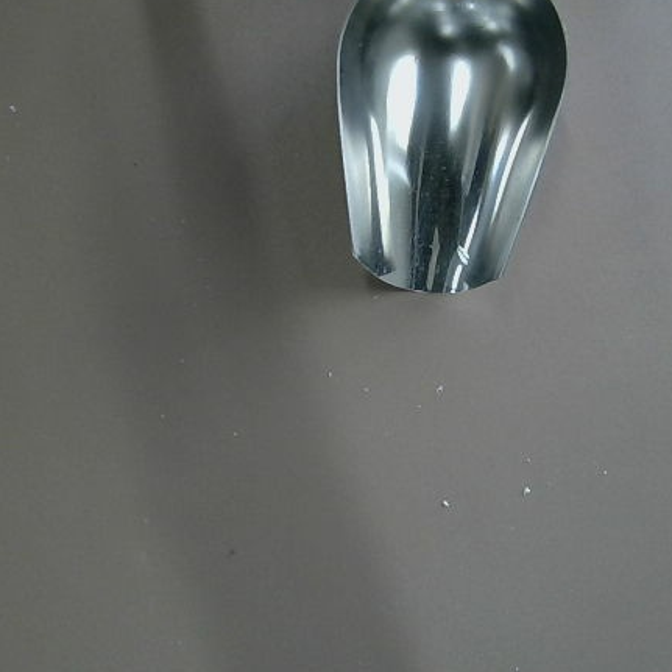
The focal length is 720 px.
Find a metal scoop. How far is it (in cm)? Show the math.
Pixel: (452, 41)
Edge pixels: (340, 110), (557, 110)
Size in pixels = 557 − 340 = 217 px
Actual size ≈ 9.3 cm
Depth = focal length × actual size / size in pixels = 720 × 9.3 / 217 = 30.9 cm
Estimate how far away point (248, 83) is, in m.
0.346
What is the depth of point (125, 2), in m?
0.347
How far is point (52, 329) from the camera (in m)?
0.351
